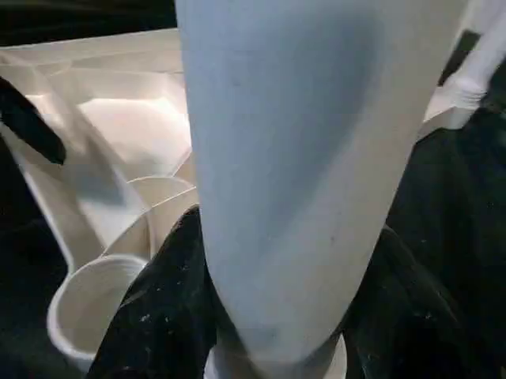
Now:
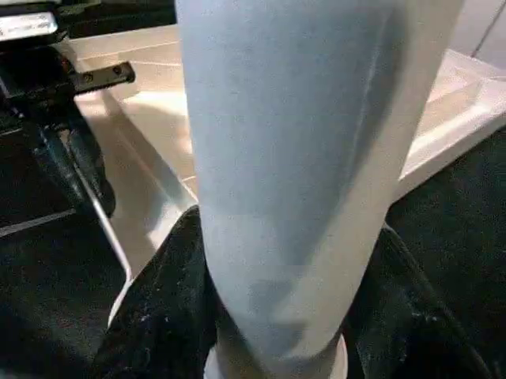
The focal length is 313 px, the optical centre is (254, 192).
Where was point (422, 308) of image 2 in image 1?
on the gripper
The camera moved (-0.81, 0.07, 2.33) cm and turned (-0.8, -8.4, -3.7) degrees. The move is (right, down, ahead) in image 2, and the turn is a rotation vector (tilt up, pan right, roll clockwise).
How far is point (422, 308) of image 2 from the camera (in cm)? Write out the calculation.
In image 1: it moves with the camera, so can't triangulate
Estimated depth ~ 6.1 cm
